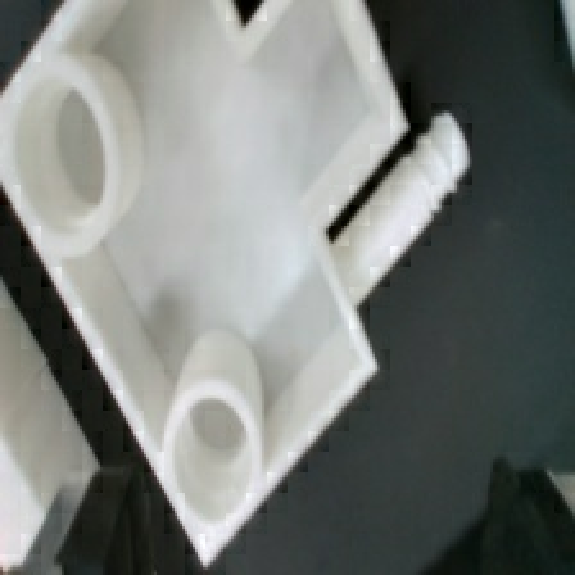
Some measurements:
Check whether the distance from the camera to point x=517, y=486 exceeds 41 mm. (Y/N)
Y
Find the real distance, not the image one, between point x=16, y=127 and point x=186, y=175.
~50 mm
Can you tell how far point x=186, y=175 is from the camera?
~144 mm
Tell me the distance from the camera to point x=3, y=314.
~144 mm
How far is point x=224, y=391 to point x=334, y=60?
~73 mm
